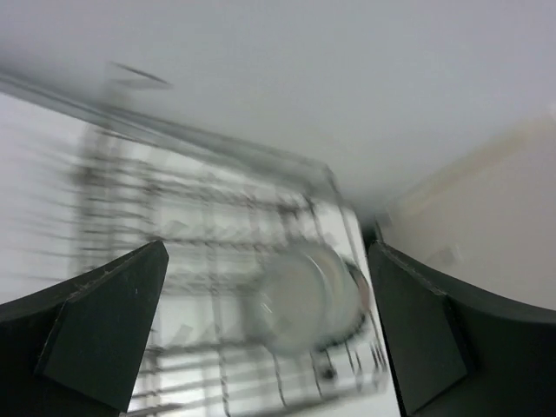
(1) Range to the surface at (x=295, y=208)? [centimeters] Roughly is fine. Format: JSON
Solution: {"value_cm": 85}
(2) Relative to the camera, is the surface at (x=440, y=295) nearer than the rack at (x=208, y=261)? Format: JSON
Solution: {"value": true}
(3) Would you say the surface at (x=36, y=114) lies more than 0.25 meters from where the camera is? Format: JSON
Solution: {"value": true}
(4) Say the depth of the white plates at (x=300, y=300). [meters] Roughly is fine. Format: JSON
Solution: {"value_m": 0.59}
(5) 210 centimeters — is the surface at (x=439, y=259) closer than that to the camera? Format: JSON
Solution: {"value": true}
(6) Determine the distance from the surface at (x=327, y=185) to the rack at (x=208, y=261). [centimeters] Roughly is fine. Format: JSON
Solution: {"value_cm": 49}
